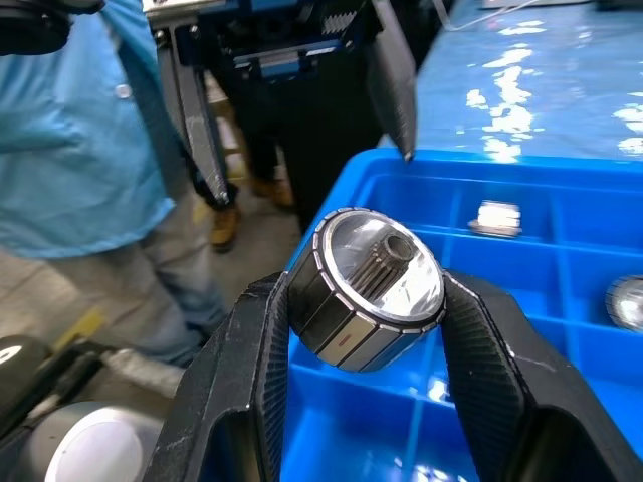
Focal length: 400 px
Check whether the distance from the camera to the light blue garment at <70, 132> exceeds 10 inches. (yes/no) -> Yes
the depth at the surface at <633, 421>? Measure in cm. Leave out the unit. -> 16.3
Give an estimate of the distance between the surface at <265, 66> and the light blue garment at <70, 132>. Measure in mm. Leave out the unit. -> 466
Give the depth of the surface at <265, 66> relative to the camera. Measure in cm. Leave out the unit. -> 17.8
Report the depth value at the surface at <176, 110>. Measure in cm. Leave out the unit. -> 14.5
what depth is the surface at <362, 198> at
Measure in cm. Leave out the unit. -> 24.4
